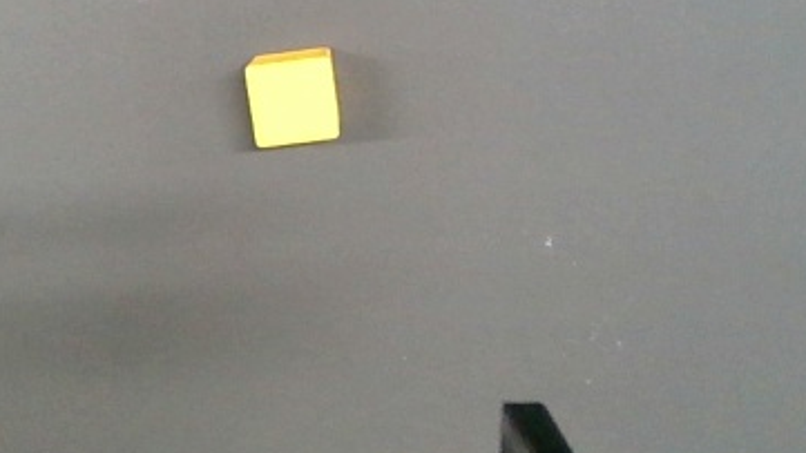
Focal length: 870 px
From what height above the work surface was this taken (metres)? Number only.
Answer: 0.555
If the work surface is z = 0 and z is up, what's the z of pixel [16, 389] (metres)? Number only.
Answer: 0.000
